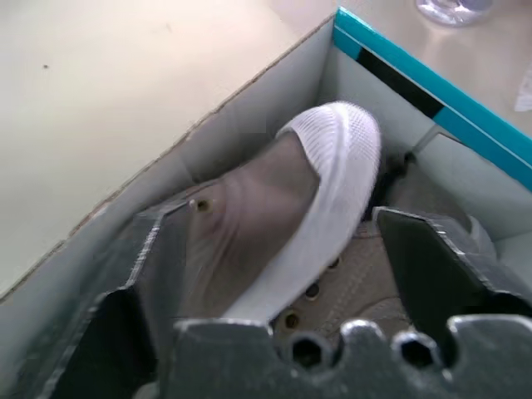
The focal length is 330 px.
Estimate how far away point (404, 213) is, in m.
0.088
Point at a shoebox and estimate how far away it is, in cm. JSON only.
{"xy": [471, 151], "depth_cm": 14.0}
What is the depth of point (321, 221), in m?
0.117
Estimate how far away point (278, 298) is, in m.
0.122
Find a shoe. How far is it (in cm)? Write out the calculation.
Pixel: (276, 219)
Edge pixels: (241, 166), (317, 276)
Apparent size = sqrt((317 - 241)^2 + (276 - 166)^2) = 134 px
True size ≈ 5.2 cm
Distance from the camera = focal length * true size / apparent size = 330 * 5.2 / 134 = 12.8 cm
